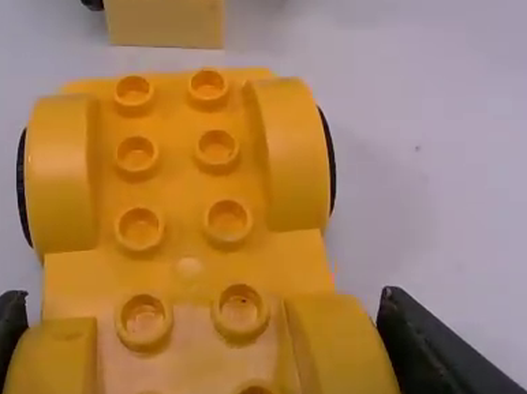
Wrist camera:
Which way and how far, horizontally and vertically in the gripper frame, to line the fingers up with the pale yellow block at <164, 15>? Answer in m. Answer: 0.012m left / 0.036m up
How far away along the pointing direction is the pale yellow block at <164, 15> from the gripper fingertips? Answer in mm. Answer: 75mm
